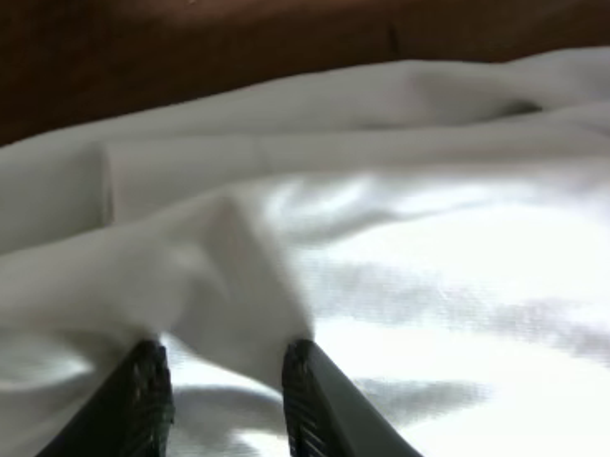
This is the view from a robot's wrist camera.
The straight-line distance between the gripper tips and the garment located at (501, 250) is 6.0 cm.
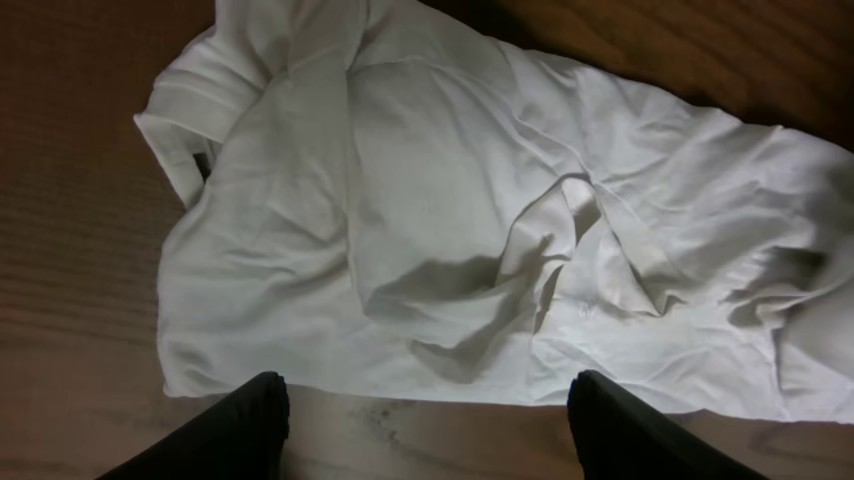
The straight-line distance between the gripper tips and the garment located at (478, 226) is 10.8 cm.
